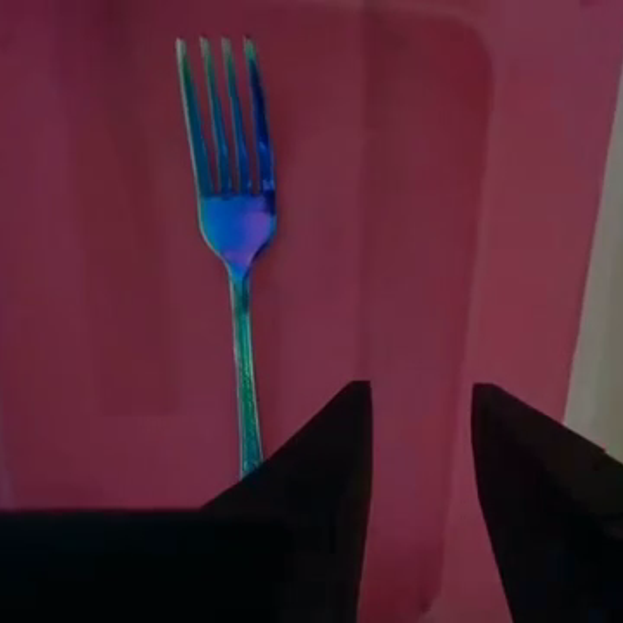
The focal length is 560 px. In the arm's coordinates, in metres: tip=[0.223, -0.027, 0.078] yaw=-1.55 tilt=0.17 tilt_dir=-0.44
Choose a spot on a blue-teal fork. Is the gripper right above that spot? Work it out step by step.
Blue-teal fork: pixel (239, 225)
Where the gripper would land: (394, 317)
Error right in the image: about -0.052 m
Error up in the image: about 0.033 m
Image right, in the arm's axes = (cos(yaw), sin(yaw)) = (cos(-1.55), sin(-1.55)) = (0.021, -1.000)
Image up, in the arm's axes = (-sin(yaw), cos(yaw)) = (1.000, 0.021)
Move = error right * image right + error up * image up = -0.052 * (0.021, -1.000) + 0.033 * (1.000, 0.021) = (0.032, 0.053) m
Target = tip + move = (0.223, -0.027) + (0.032, 0.053) = (0.255, 0.026) m
Distance to move = sqrt(0.032^2 + 0.053^2) = 0.062 m
Lined up (within 0.02 m)? 0.062 >= 0.02, so no
